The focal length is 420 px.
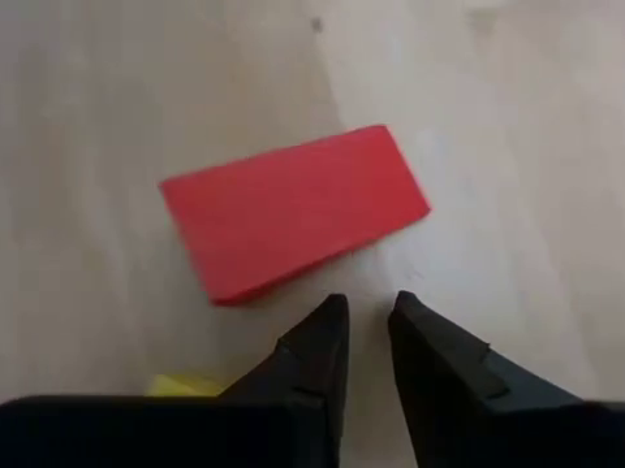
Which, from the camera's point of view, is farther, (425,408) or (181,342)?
(181,342)

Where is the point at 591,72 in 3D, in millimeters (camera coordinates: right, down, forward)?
(83, -48, 121)

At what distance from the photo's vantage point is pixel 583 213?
0.113 metres

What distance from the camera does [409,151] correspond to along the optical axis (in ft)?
0.384

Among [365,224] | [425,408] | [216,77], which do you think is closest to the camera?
[425,408]

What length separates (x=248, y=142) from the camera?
0.118 meters

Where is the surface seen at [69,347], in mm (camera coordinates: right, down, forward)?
(-60, 28, 108)

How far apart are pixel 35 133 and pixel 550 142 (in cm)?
14.3

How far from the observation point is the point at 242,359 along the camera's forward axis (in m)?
0.107

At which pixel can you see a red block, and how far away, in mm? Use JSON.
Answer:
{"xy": [292, 212], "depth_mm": 95}

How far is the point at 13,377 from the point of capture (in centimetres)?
10.7

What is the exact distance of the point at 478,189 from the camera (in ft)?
0.377

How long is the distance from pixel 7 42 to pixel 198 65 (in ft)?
0.180

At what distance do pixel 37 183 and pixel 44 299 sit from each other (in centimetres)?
3.1

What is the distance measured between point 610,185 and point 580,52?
0.042m

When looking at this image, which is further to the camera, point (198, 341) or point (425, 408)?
point (198, 341)

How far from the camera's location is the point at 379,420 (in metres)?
0.104

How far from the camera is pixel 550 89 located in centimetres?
12.0
